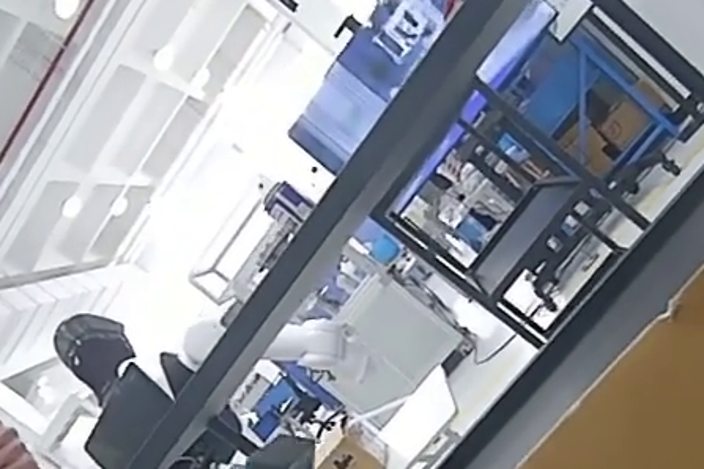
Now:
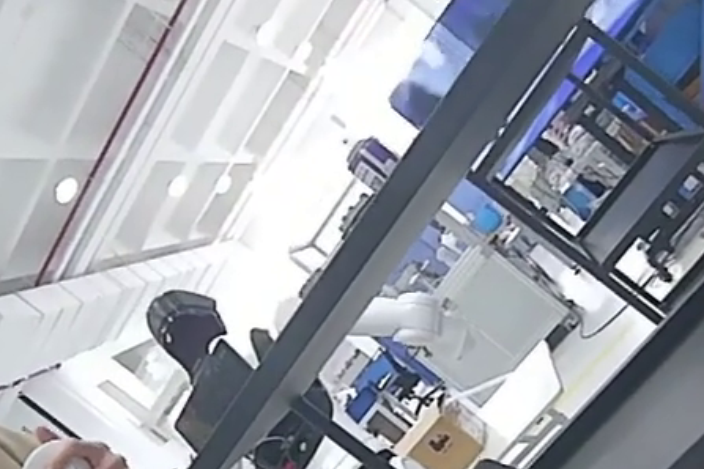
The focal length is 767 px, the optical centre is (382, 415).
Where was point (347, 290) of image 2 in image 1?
[263, 323]
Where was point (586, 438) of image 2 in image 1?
[475, 454]
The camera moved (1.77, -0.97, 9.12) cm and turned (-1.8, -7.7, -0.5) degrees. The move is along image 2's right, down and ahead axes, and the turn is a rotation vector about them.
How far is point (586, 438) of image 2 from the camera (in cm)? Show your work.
In image 1: (475, 454)
Lens distortion: small
Corrected for the turn = (475, 454) rotated by (1.8, 7.7, 0.5) degrees = (582, 432)
Shift in y = 432 − 438 = -6 px, too small to triangulate
Estimated depth ≈ 90.5 cm
